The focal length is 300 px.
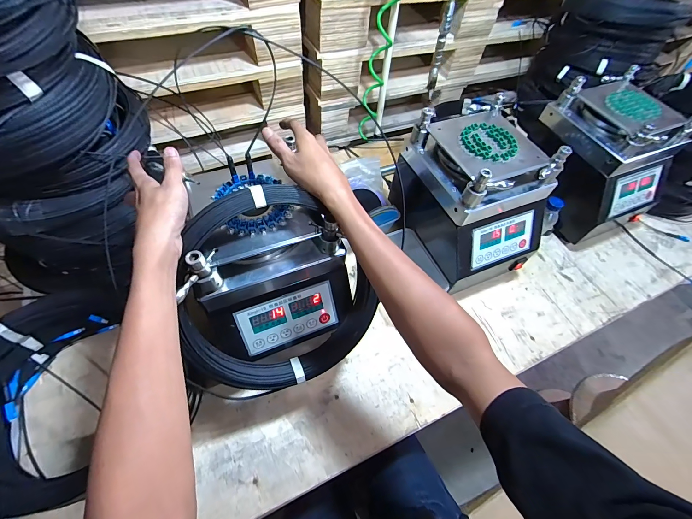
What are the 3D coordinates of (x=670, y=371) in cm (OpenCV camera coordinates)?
(84.2, 29.1, 79.1)

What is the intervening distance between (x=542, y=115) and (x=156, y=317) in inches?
35.69

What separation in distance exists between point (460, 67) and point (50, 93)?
1.061 m

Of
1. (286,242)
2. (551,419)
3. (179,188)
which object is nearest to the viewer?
(551,419)

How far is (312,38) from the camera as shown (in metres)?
0.804

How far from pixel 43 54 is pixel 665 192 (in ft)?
4.736

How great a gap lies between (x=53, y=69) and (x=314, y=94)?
0.625m

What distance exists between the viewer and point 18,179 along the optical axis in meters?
0.437

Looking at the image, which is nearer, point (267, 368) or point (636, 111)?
point (267, 368)

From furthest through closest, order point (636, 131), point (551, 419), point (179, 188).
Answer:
point (636, 131), point (179, 188), point (551, 419)

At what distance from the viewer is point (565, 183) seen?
818 millimetres

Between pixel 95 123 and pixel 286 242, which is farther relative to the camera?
pixel 95 123

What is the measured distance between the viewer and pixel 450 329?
336 mm

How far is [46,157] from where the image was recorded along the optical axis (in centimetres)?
44.7

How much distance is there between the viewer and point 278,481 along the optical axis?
1.617ft

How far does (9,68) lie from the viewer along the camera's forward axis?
38.1 cm

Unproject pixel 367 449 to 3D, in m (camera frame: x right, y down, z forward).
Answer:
(0.037, 0.326, 0.525)

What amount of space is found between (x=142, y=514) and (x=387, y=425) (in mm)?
403

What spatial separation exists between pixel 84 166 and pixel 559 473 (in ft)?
2.323

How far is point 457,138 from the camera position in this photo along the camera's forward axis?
0.567 m

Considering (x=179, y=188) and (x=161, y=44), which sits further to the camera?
(x=161, y=44)

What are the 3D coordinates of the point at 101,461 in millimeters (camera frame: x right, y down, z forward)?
(-194, 160, 242)

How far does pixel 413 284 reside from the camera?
0.352m
